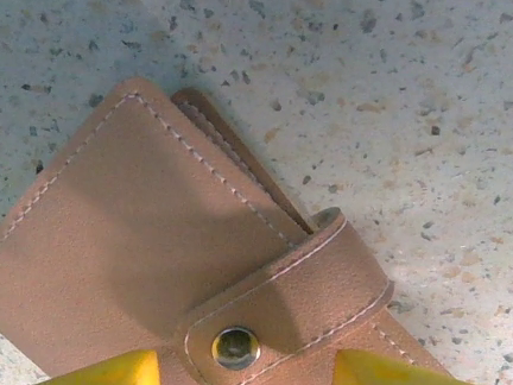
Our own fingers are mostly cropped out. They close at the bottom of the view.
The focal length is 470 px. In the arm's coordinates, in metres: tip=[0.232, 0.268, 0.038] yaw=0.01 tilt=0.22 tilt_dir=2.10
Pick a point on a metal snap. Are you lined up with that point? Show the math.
Metal snap: at (235, 348)
Where the gripper would land: (247, 366)
Offset right in the image ≈ -0.003 m
Offset up in the image ≈ 0.004 m
Image right, in the arm's axes = (cos(yaw), sin(yaw)) = (cos(0.01), sin(0.01)) = (1.000, 0.010)
Image up, in the arm's axes = (-sin(yaw), cos(yaw)) = (-0.010, 1.000)
Move = offset right × image right + offset up × image up = -0.003 × (1.000, 0.010) + 0.004 × (-0.010, 1.000) = (-0.003, 0.004) m
Target = tip + move = (0.232, 0.268) + (-0.003, 0.004) = (0.229, 0.272) m
Length of the move = √((-0.003)² + 0.004²) = 0.005 m
Lined up (within 0.02 m)? 0.005 < 0.02, so yes
